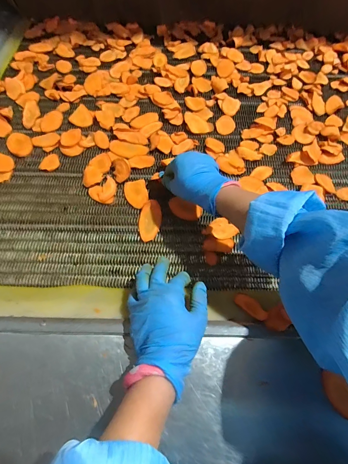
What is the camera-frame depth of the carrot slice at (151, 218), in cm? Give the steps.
Edge pixels: (154, 199), (145, 242)
True size across the view ≈ 7.7 cm
Size in the image = sqrt((154 - 145)^2 + (242 - 199)^2) = 44 px
Focal length ≈ 270 px
Distance from the camera = focal length * true size / size in the image = 270 * 7.7 / 44 = 47.2 cm
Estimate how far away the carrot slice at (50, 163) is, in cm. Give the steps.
Edge pixels: (39, 164), (60, 164)
True size across the view ≈ 4.0 cm
Size in the image = 60 - 39 = 21 px
Distance from the camera = focal length * true size / size in the image = 270 * 4.0 / 21 = 51.4 cm
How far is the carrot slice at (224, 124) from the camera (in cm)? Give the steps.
Edge pixels: (225, 115), (225, 135)
True size across the view ≈ 4.5 cm
Size in the image = 135 - 115 = 20 px
Distance from the camera = focal length * true size / size in the image = 270 * 4.5 / 20 = 60.8 cm
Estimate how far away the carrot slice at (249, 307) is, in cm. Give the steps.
Edge pixels: (236, 294), (266, 319)
True size across the view ≈ 5.4 cm
Size in the image = sqrt((266 - 236)^2 + (319 - 294)^2) = 39 px
Distance from the camera = focal length * true size / size in the image = 270 * 5.4 / 39 = 37.4 cm
